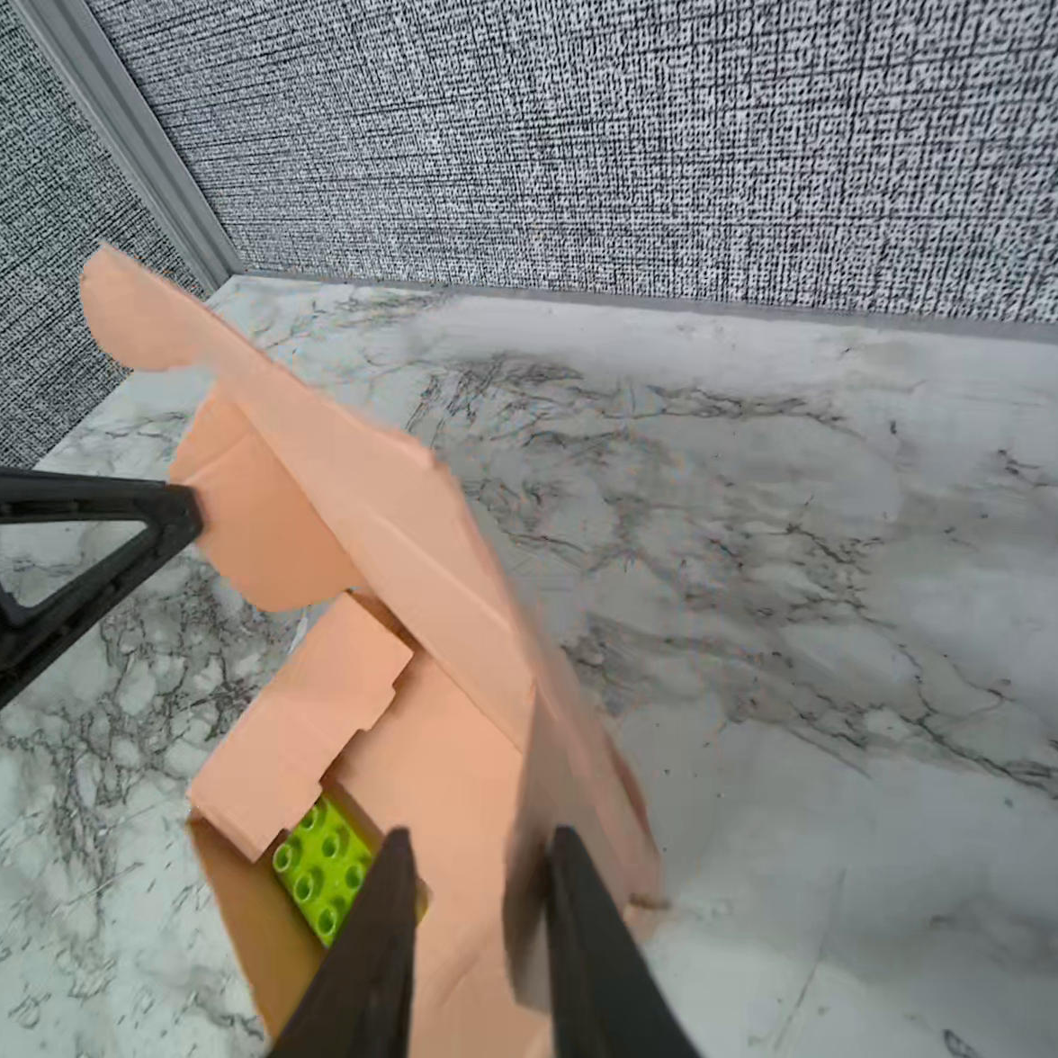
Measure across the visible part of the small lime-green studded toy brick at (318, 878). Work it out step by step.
Real size ~ 3.4 cm
Edges: (295, 906), (359, 832)
Size in the image = sqrt((359 - 295)**2 + (906 - 832)**2) = 98 px
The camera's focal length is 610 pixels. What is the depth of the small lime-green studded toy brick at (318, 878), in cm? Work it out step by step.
Depth = focal length * real size / size in the image = 610 * 3.4 / 98 = 21.2 cm
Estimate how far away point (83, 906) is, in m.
0.271
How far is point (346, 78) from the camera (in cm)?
44.4
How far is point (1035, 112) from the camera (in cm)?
26.8
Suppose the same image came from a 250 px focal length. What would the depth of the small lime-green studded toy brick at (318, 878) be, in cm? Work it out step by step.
Depth = focal length * real size / size in the image = 250 * 3.4 / 98 = 8.7 cm
